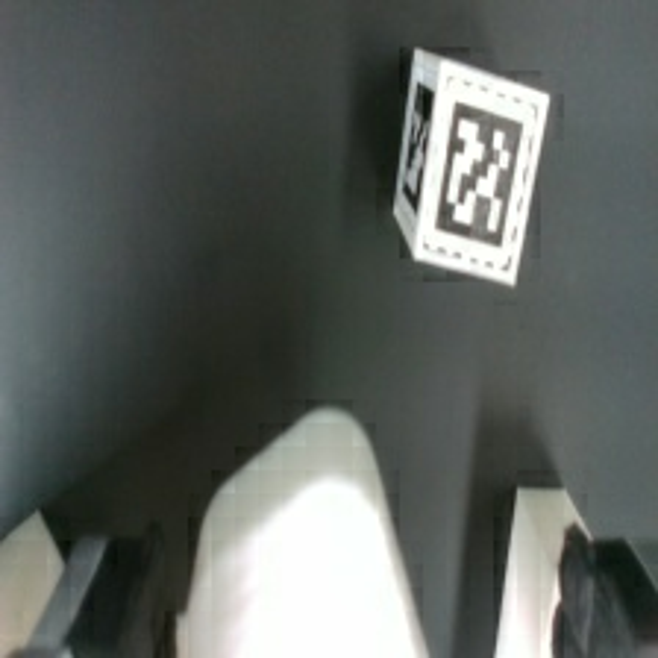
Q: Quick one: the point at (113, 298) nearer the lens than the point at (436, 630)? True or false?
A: True.
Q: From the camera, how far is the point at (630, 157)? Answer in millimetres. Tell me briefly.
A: That's 160 millimeters.
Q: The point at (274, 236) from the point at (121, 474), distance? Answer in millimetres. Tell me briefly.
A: They're about 75 millimeters apart.
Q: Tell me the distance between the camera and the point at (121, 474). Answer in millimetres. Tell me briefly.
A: About 169 millimeters from the camera.
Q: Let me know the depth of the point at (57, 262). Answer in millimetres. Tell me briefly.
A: It's about 151 millimeters away.
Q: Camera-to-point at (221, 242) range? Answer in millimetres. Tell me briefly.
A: Estimated at 154 millimeters.
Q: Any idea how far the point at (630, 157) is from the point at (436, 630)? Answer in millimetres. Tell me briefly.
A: About 125 millimeters.
